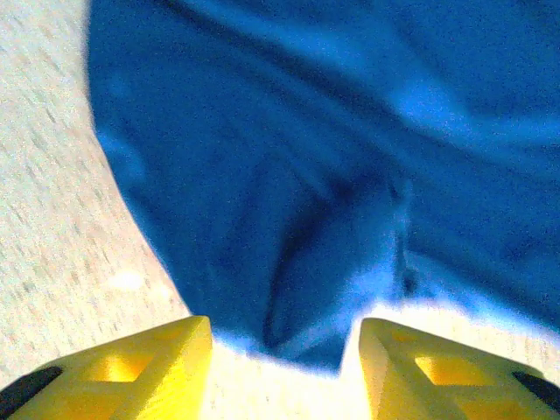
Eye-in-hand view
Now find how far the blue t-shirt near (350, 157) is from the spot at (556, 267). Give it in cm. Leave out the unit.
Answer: 14.2
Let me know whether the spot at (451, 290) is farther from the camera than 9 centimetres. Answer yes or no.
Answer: Yes.
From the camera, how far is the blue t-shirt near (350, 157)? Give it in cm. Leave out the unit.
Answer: 17.7
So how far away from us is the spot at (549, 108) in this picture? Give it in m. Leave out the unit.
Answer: 0.181
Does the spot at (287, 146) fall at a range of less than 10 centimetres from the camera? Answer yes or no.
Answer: No.
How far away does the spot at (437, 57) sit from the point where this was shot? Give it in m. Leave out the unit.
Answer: 0.171
